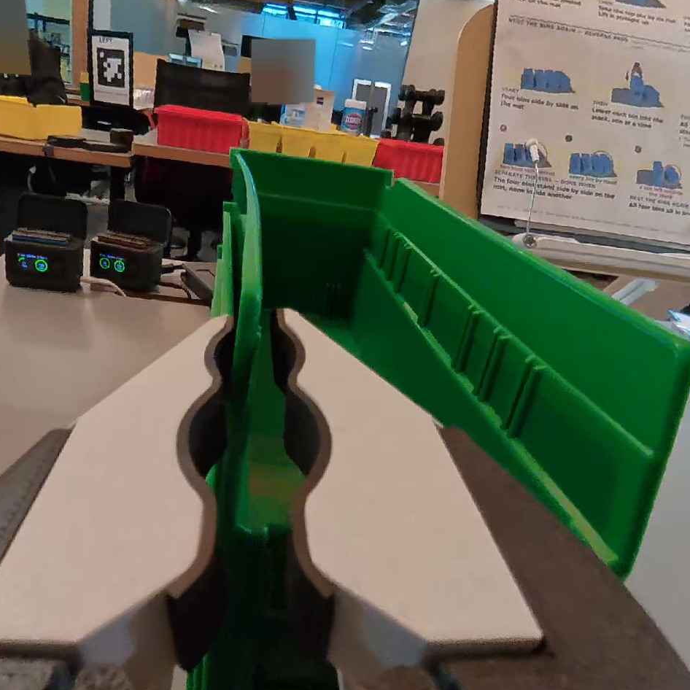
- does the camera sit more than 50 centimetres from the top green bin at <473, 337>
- Nope.
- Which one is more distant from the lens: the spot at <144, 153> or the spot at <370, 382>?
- The spot at <144, 153>.
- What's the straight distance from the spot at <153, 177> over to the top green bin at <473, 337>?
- About 197.3 centimetres.
